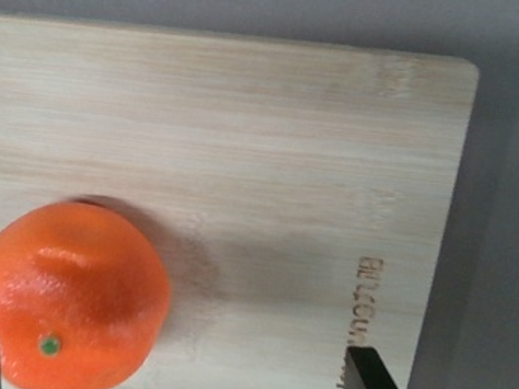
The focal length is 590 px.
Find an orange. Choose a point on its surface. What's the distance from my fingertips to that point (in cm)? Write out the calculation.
Where the fingertips would meet: at (173, 378), depth ≈ 16.4 cm
Orange: at (70, 299), depth ≈ 20.2 cm
Ahead = object depth − fingertip depth = 20.2 − 16.4 = 3.8 cm
Right of the fingertips ≈ -3.8 cm
Down from the fingertips ≈ -1.3 cm
Straight-line distance = √(ahead² + right² + down²) = √(3.8² + (-3.8)² + (-1.3)²) = 5.5 cm
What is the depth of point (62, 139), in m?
0.243
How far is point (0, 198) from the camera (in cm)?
25.3
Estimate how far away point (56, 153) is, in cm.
24.5
